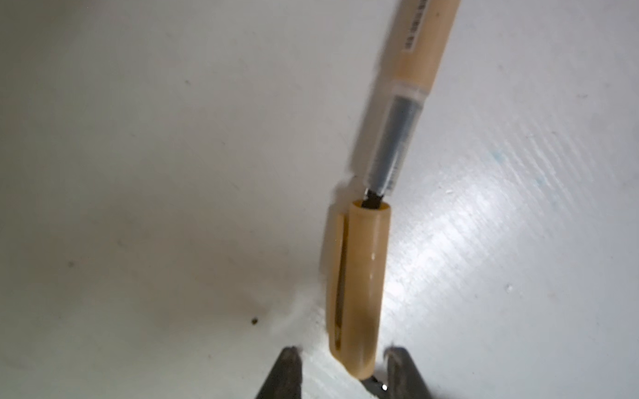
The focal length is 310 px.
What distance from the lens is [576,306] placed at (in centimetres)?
11.6

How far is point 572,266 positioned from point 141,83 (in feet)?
0.517

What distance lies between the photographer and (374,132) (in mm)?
96

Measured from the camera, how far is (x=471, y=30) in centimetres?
8.9

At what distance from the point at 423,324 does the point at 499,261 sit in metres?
0.036

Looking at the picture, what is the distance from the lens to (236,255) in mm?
106

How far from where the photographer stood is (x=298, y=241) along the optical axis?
105 millimetres

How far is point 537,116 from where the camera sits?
0.315ft

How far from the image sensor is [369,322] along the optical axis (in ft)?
0.333

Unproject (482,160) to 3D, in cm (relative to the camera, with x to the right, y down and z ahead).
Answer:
(5.5, -1.2, 9.9)

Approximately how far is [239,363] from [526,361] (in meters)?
0.113

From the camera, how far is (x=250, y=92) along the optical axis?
0.302ft

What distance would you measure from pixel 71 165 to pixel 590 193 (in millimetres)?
169

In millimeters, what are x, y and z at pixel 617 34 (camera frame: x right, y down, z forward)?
(96, -50, 90)

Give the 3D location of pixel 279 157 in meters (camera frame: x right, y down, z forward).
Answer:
(-0.012, -0.012, 0.097)

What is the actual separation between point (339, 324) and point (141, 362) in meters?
0.069

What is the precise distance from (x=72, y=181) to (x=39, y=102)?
21mm

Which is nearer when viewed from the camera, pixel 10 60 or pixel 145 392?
pixel 10 60

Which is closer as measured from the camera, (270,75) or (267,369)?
(270,75)

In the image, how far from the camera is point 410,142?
0.305 feet

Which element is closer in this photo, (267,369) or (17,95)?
(17,95)
